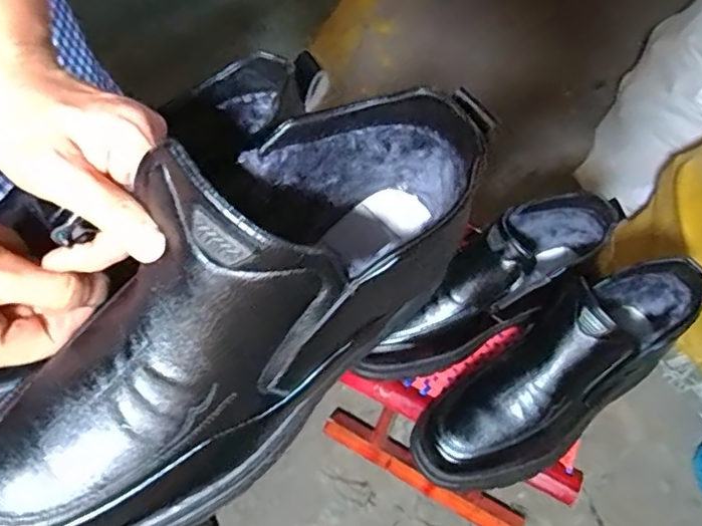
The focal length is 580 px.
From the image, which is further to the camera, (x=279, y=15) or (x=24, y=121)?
(x=279, y=15)

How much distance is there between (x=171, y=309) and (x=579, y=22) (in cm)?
192.9

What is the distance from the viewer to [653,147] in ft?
3.303

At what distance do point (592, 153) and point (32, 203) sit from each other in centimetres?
110.2

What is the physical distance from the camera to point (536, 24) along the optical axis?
1.907 metres

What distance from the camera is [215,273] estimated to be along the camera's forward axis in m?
0.238

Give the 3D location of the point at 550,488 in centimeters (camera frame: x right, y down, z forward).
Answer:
(19.7, 22.3, 55.9)

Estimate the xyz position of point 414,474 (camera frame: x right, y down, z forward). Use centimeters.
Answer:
(9.2, 30.6, 83.4)

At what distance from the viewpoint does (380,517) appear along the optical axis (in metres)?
0.839

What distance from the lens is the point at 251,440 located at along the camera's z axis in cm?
31.0

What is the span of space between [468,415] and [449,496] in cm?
35.7

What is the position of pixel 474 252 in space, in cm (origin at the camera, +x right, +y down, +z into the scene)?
(11.9, -1.0, 54.9)

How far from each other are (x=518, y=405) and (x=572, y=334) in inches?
3.11

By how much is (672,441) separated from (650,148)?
0.507m

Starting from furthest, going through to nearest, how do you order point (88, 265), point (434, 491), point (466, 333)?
point (434, 491)
point (466, 333)
point (88, 265)

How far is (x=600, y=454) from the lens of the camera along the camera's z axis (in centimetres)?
85.7

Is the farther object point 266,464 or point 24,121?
point 266,464

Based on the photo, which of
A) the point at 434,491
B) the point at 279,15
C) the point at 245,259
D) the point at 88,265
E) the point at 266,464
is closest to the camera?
the point at 245,259

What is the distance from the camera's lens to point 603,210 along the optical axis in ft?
1.813

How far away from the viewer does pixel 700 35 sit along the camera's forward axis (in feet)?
3.084

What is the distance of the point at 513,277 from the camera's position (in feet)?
1.768

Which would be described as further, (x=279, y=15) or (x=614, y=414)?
(x=279, y=15)

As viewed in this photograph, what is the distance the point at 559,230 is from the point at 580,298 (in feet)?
0.442
